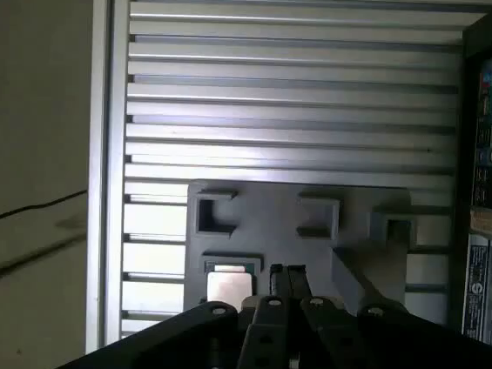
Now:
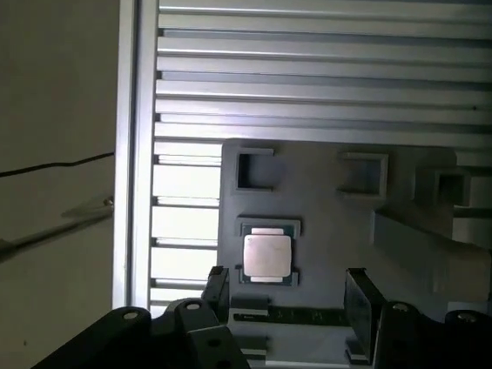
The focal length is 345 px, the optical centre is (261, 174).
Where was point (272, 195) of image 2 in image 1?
[236, 233]
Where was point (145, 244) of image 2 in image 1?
[117, 278]
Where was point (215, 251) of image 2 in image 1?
[182, 285]
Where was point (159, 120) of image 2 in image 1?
[130, 161]
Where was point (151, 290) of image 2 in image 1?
[122, 321]
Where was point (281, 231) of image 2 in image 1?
[242, 268]
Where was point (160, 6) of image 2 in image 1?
[130, 53]
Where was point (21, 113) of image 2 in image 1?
[13, 124]
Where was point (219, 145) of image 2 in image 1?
[186, 185]
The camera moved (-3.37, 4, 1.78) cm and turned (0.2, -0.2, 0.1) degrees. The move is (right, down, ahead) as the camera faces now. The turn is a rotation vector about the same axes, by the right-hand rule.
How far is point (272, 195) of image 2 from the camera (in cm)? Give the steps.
Match in image 1: (236, 233)
Lens distortion: small
With the camera's turn undone = (236, 233) rotated by (-0.2, 0.2, -0.1) degrees = (237, 234)
Parallax in y = 234 - 195 = 39 px
Pixels from centre = 234 - 174 = 60 px
Depth = (focal length * move down - pixels from centre * move ahead) / parallax = (345 * 4 - 60 * 1.78) / 39 = (1380 - 106.8) / 39 = 1273.2 / 39 = 32.6 cm
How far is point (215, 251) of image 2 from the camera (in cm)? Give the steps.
Match in image 1: (182, 285)
Lens distortion: small
With the camera's turn undone = (182, 285) rotated by (-0.2, 0.2, -0.1) degrees = (183, 286)
Parallax in y = 286 - 251 = 35 px
Pixels from centre = 286 - 174 = 112 px
Depth = (focal length * move down - pixels from centre * move ahead) / parallax = (345 * 4 - 112 * 1.78) / 35 = (1380 - 199.36) / 35 = 1180.64 / 35 = 33.7 cm
